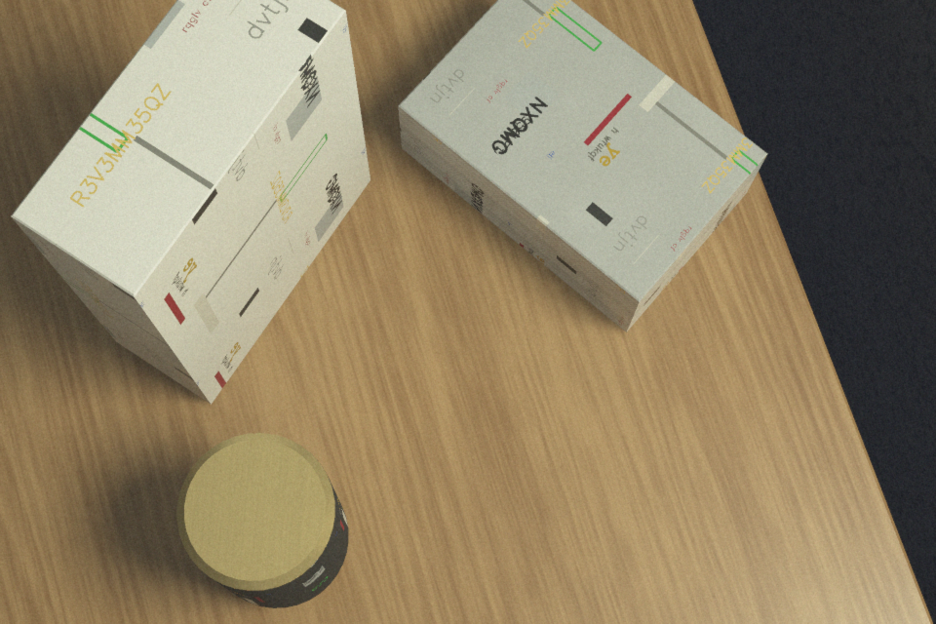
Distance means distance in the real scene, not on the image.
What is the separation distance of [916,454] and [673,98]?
518mm

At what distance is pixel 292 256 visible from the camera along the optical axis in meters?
0.844

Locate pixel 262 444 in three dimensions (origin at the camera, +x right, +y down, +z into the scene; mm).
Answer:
(-97, 62, 749)

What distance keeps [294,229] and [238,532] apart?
0.166 m

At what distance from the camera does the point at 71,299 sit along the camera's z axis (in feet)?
2.889

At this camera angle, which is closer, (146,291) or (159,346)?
(146,291)

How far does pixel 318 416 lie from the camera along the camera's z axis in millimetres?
865

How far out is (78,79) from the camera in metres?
0.915

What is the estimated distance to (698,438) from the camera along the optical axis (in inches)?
34.00

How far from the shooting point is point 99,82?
35.99 inches

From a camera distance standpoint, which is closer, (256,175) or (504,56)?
(256,175)

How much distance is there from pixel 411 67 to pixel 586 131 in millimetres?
131

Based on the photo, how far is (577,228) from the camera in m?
0.826

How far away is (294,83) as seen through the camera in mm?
685

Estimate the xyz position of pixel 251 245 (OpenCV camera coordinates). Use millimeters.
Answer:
(-104, -32, 763)

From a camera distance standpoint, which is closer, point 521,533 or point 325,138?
point 325,138

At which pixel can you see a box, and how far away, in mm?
(578,150), 837 mm

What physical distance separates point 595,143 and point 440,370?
150 millimetres
